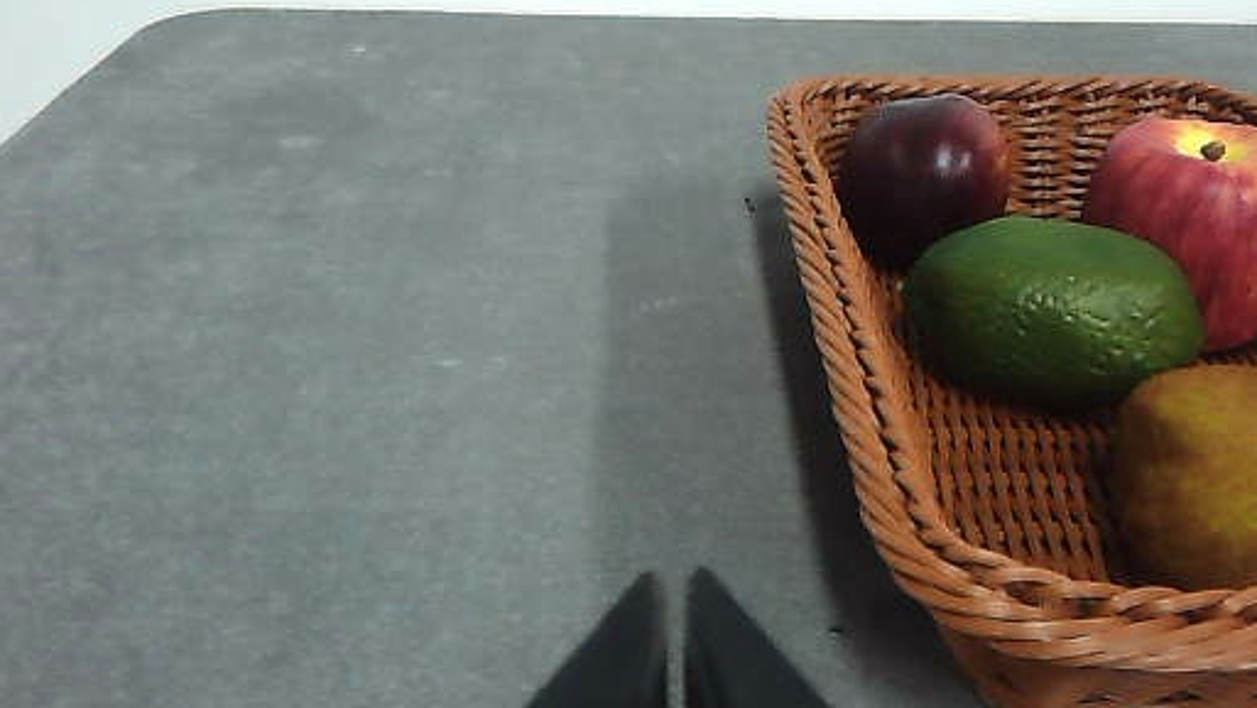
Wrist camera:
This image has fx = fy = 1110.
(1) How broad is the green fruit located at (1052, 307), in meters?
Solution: 0.055 meters.
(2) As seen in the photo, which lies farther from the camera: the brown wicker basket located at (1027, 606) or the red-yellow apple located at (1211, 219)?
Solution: The red-yellow apple.
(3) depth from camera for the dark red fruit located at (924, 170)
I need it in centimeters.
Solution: 38.5 centimeters.
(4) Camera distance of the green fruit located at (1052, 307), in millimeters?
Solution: 316 millimeters.
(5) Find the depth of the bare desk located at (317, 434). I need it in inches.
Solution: 13.2 inches.
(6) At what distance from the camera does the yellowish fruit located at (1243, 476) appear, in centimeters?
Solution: 26.1 centimeters.
